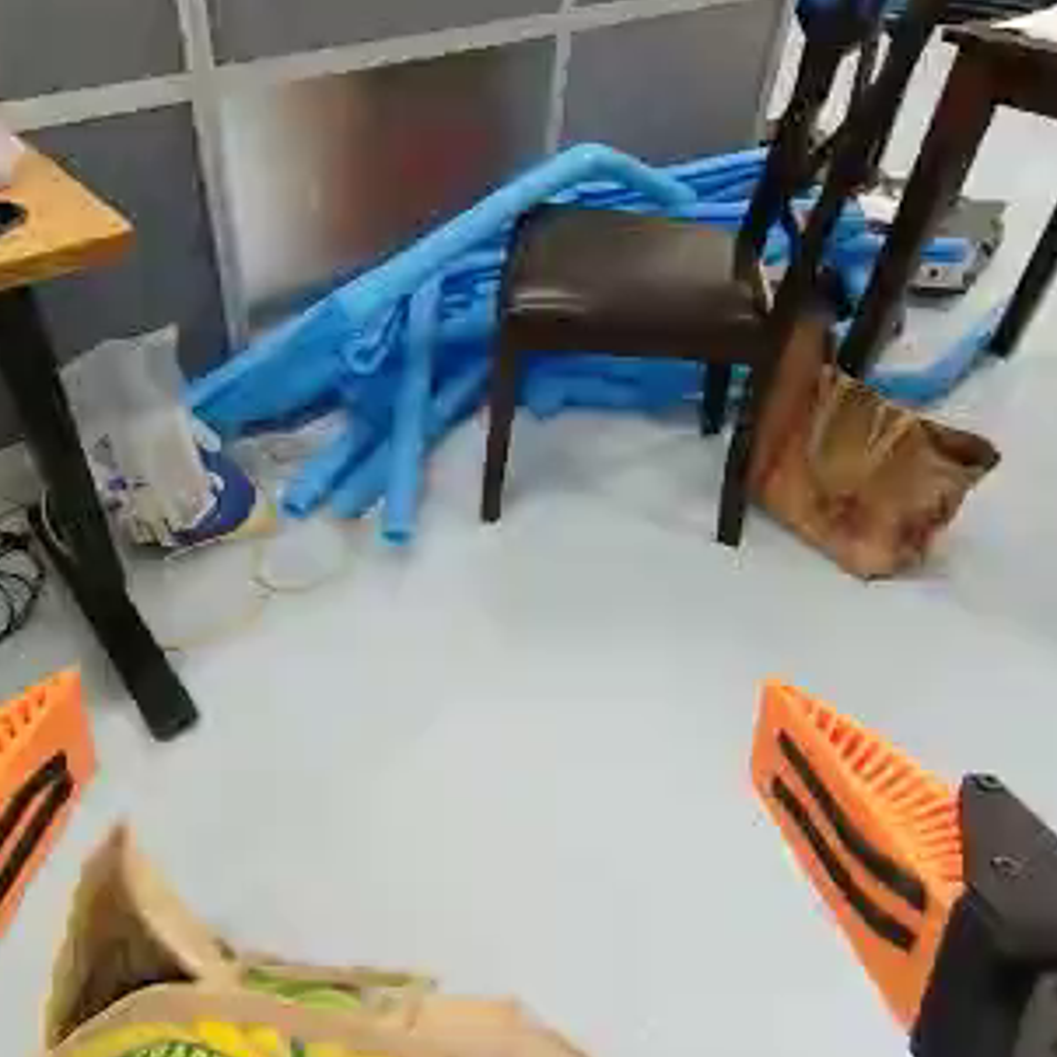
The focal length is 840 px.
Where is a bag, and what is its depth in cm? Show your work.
Pixel: (859, 474)
Opposite edges: (793, 531), (891, 399)
Apparent size = √((891 - 793)² + (531 - 399)²) = 164 px
Real size ≈ 29.0 cm
Distance from the camera = focal length × real size / apparent size = 840 × 29.0 / 164 = 148.5 cm
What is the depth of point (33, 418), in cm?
95.9
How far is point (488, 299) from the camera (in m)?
1.802
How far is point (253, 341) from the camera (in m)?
1.710
